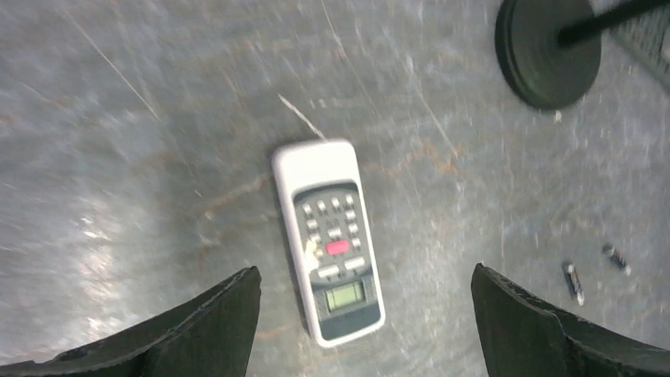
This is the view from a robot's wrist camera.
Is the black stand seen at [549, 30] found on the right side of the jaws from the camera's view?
Yep
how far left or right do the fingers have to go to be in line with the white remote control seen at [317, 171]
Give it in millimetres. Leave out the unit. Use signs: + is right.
-32
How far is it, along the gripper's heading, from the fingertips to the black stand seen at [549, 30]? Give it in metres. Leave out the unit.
0.256
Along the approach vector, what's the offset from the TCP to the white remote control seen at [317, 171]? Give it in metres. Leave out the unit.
0.109
